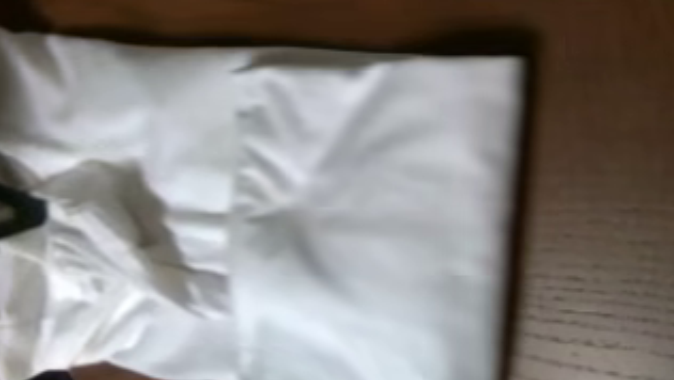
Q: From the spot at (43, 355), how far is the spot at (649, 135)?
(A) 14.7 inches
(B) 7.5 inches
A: A
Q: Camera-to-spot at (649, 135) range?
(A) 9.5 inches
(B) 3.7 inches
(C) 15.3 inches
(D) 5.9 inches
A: A
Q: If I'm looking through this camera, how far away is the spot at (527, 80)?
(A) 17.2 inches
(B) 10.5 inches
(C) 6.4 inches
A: B
